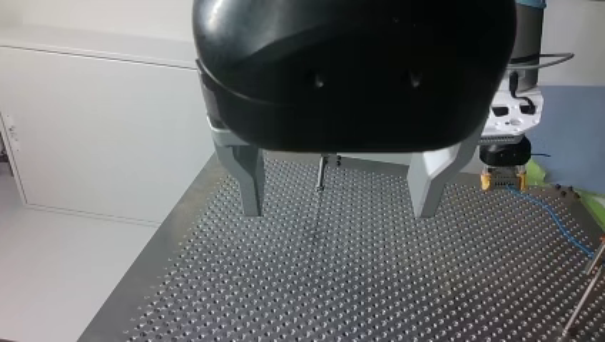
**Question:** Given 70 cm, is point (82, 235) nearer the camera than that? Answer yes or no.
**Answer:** no

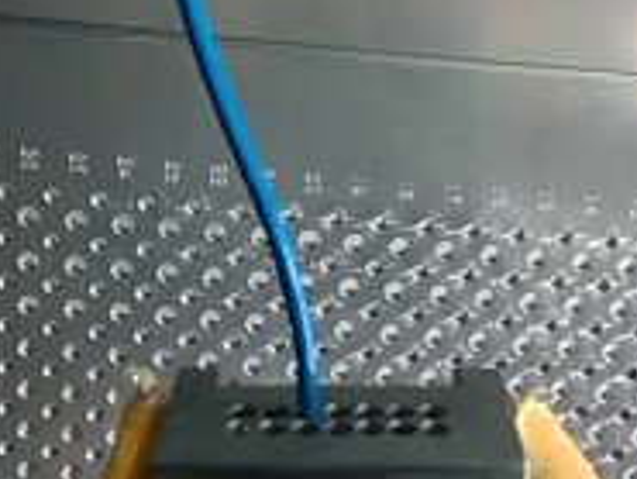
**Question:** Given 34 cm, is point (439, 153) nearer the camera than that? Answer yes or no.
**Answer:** no

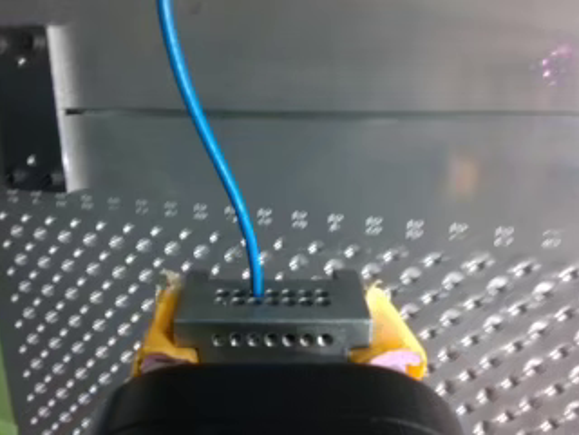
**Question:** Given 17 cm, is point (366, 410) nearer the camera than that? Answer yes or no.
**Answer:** yes

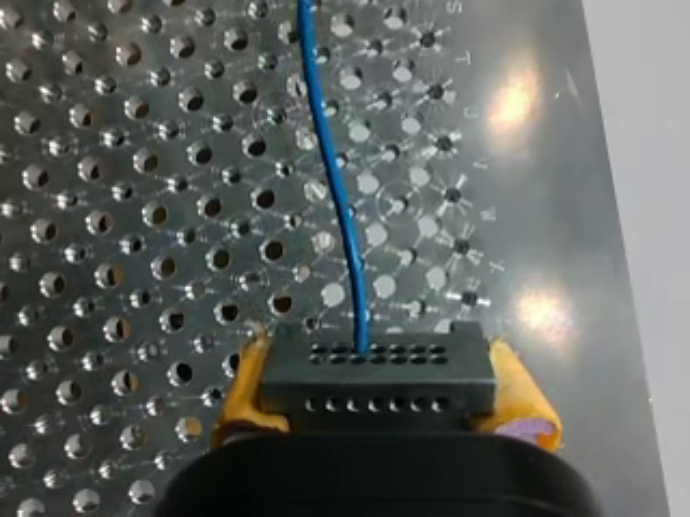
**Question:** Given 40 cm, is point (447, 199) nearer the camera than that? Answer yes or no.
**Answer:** yes

